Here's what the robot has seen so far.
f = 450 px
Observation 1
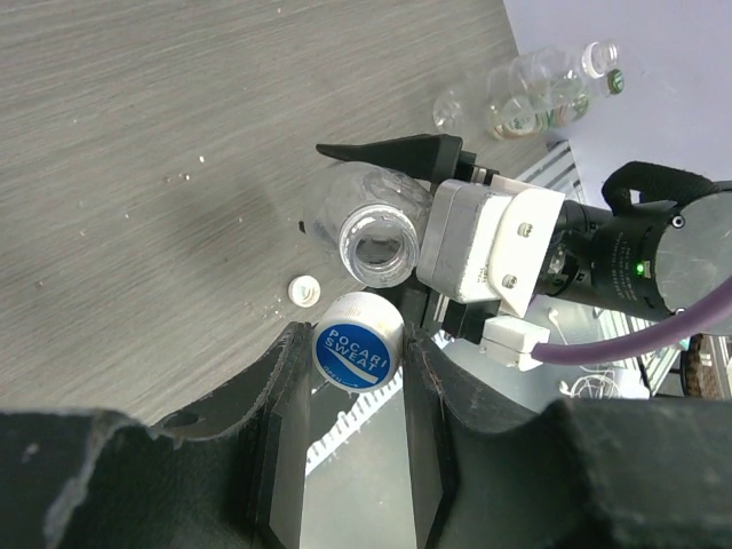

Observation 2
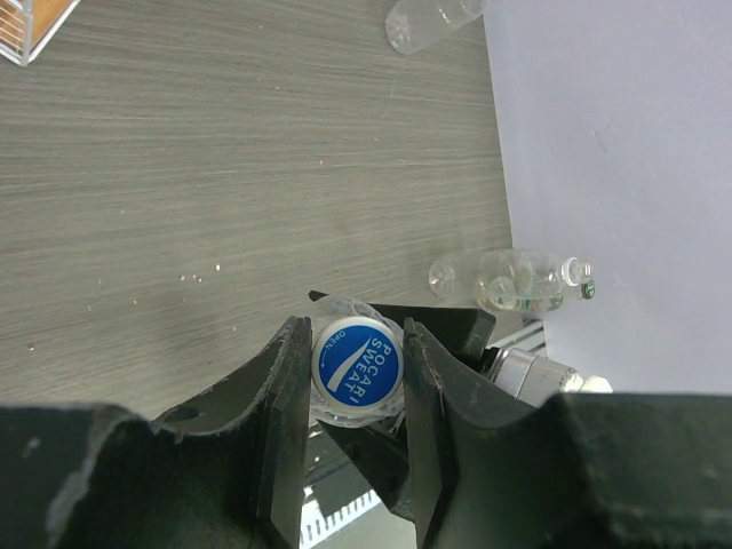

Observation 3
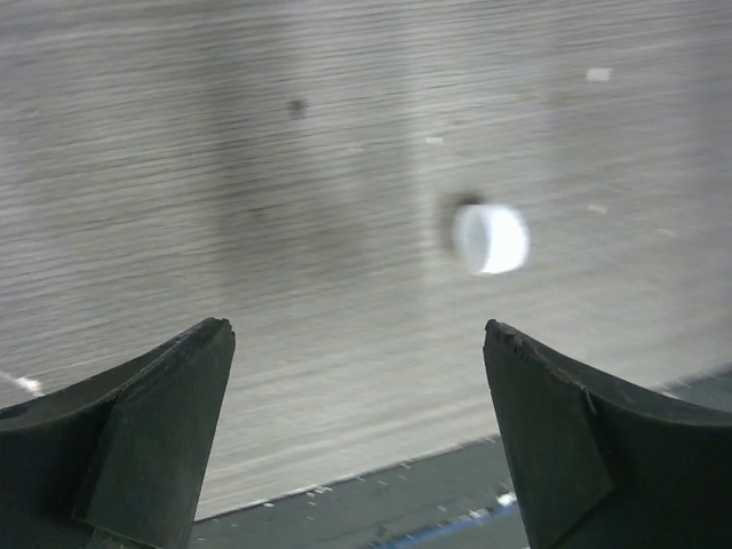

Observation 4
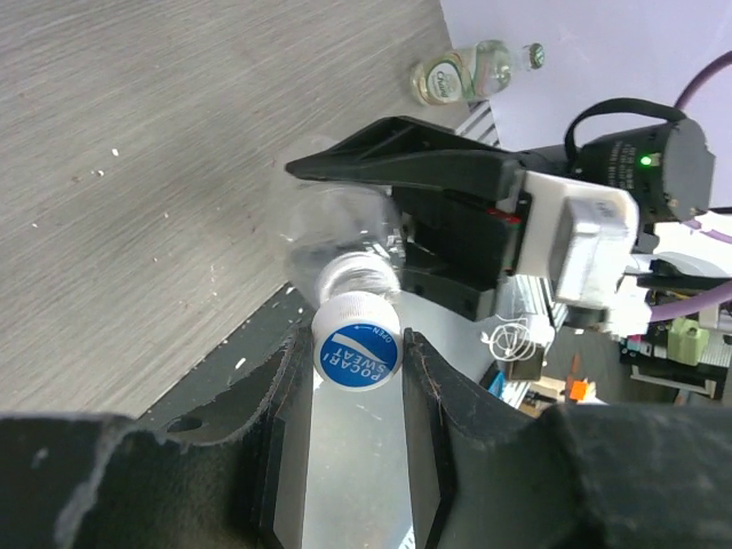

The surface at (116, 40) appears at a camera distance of 0.346 meters.
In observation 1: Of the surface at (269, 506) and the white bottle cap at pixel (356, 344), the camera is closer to the surface at (269, 506).
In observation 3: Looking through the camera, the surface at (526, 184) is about 0.210 meters away.
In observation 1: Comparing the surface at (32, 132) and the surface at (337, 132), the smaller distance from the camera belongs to the surface at (32, 132).
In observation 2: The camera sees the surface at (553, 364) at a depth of 0.147 meters.
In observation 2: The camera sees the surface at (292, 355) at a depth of 0.109 meters.
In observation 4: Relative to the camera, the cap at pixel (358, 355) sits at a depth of 0.138 meters.
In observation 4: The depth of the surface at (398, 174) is 0.239 meters.
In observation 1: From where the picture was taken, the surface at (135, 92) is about 0.362 meters away.
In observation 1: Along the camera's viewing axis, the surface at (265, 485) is 0.061 meters out.
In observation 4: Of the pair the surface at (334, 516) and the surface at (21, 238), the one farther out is the surface at (334, 516).
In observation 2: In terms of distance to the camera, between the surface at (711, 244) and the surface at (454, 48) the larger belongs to the surface at (454, 48).
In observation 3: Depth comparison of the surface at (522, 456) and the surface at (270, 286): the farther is the surface at (270, 286).
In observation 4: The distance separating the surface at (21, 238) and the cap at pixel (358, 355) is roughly 0.303 meters.
